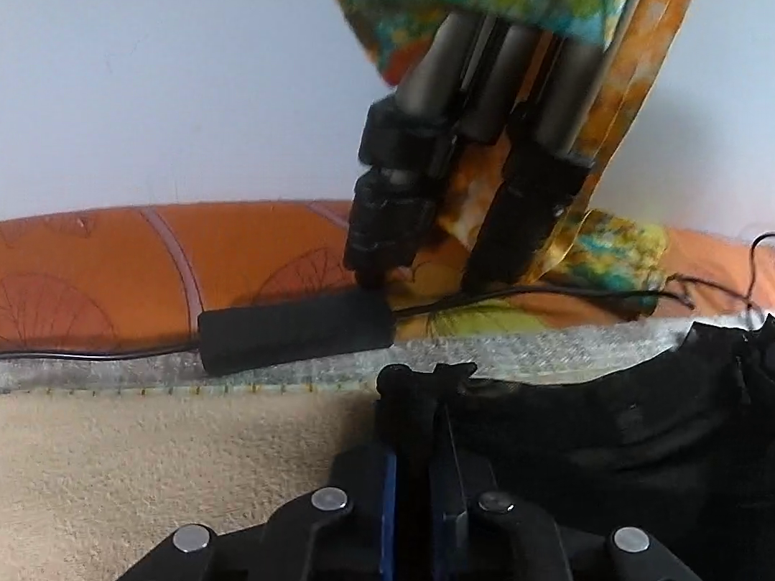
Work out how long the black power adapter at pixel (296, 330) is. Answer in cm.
7.1
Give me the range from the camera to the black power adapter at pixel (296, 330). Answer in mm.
152
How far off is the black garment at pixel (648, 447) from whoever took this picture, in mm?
146
